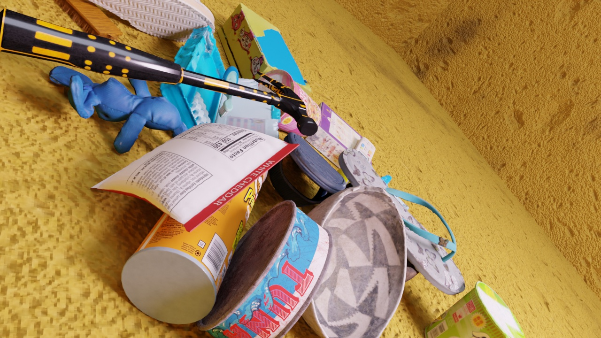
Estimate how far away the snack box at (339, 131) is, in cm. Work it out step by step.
Edges: (320, 109), (373, 154)
True size parallel to the image plane: about 14.4 cm
Size in pixels = sqrt((373 - 320)^2 + (154 - 109)^2) = 70 px
Focal length: about 430 px
Depth = focal length * true size / size in pixels = 430 * 14.4 / 70 = 88.5 cm
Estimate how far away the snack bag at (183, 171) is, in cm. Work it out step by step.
Edges: (93, 188), (297, 146)
True size parallel to the image plane: about 18.7 cm
Size in pixels = sqrt((297 - 93)^2 + (188 - 146)^2) = 208 px
Depth = focal length * true size / size in pixels = 430 * 18.7 / 208 = 38.7 cm
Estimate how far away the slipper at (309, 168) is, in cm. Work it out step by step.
Edges: (287, 133), (344, 188)
True size parallel to the image plane: about 11.6 cm
Size in pixels = sqrt((344 - 287)^2 + (188 - 133)^2) = 79 px
Depth = focal length * true size / size in pixels = 430 * 11.6 / 79 = 63.1 cm
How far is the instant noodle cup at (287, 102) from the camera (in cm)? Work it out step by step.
Edges: (258, 72), (313, 135)
True size parallel to the image plane: about 14.6 cm
Size in pixels = sqrt((313 - 258)^2 + (135 - 72)^2) = 84 px
Depth = focal length * true size / size in pixels = 430 * 14.6 / 84 = 74.7 cm
